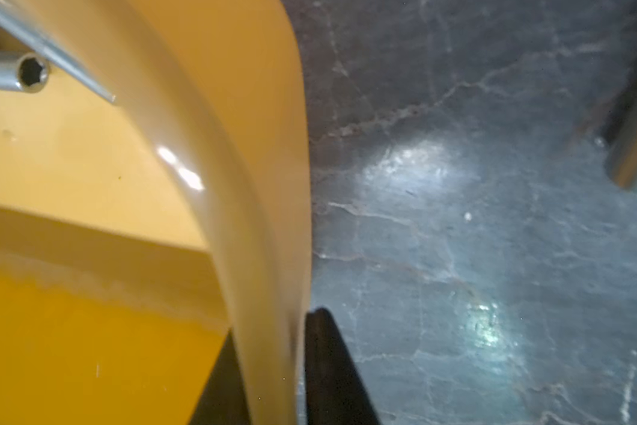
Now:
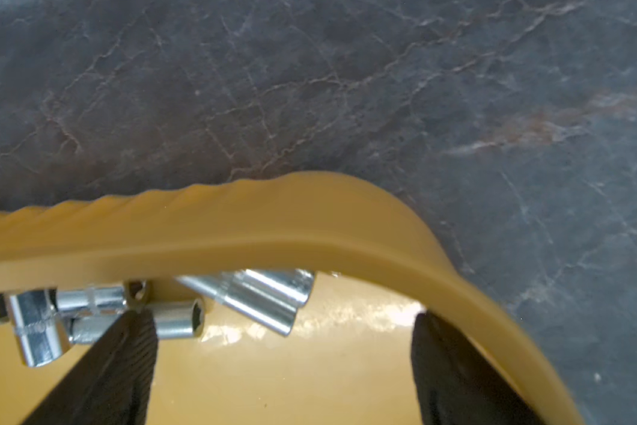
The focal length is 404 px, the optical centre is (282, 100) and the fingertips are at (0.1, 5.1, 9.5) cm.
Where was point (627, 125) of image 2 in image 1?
out of view
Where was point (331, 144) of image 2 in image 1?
out of view
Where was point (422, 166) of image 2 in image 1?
out of view
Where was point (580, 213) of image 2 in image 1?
[498, 15]
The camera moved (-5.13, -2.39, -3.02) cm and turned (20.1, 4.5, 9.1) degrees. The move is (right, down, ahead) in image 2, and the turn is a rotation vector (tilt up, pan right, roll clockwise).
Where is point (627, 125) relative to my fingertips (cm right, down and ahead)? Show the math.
Same point in image 1: out of view, so can't triangulate
Depth by eye ≈ 11.5 cm
Right of the camera = (x - centre x) * depth / focal length = (627 - 282) * 11.5 / 404 = 9.8 cm
Down from the camera = (y - centre y) * depth / focal length = (125 - 100) * 11.5 / 404 = 0.7 cm
Offset = (right, down, depth) - fingertips = (9.8, 0.7, 11.5) - (0.1, 5.1, 9.5) = (9.7, -4.4, 2.0) cm
Between the fingers? no
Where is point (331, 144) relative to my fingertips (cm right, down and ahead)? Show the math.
Same point in image 1: out of view, so can't triangulate
Depth by eye ≈ 13.0 cm
Right of the camera = (x - centre x) * depth / focal length = (331 - 282) * 13.0 / 404 = 1.6 cm
Down from the camera = (y - centre y) * depth / focal length = (144 - 100) * 13.0 / 404 = 1.4 cm
Offset = (right, down, depth) - fingertips = (1.6, 1.4, 13.0) - (0.1, 5.1, 9.5) = (1.5, -3.7, 3.5) cm
Between the fingers? no
